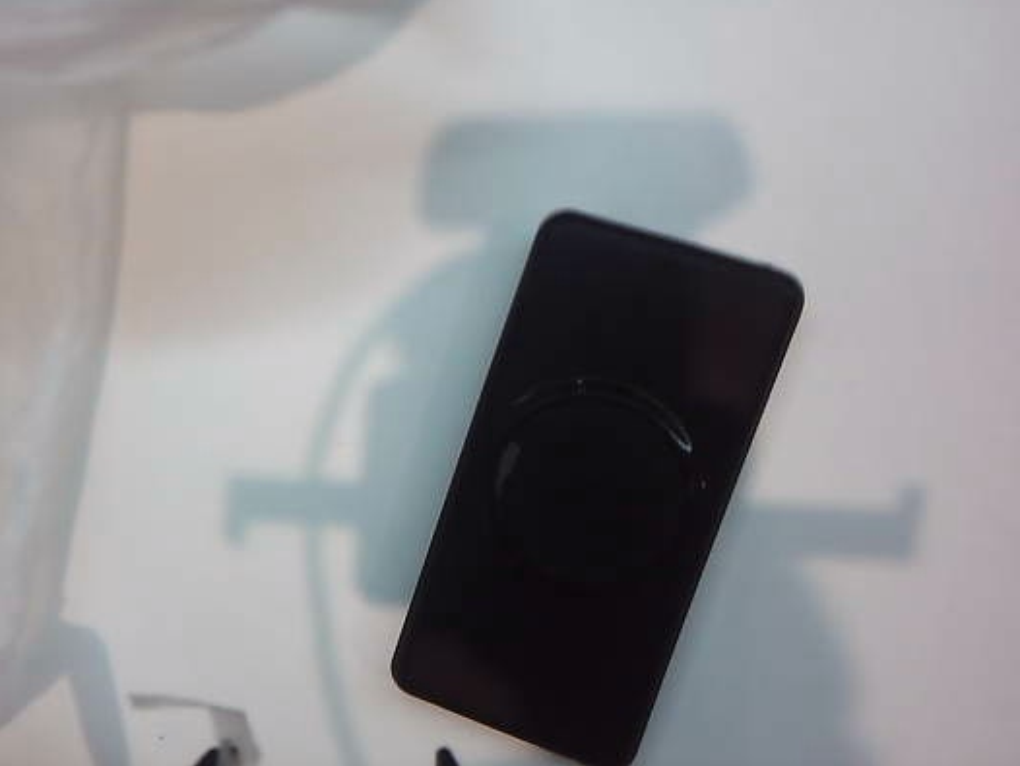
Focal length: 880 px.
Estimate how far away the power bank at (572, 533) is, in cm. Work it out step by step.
Physical span: about 14.2 cm
Endpoints: (499, 732), (680, 241)
Span in the image = sqrt((680 - 499)^2 + (732 - 241)^2) = 523 px
Depth = focal length * physical span / span in the image = 880 * 14.2 / 523 = 23.9 cm
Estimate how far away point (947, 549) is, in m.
0.24
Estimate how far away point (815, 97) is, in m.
0.24
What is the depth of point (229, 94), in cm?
26.7
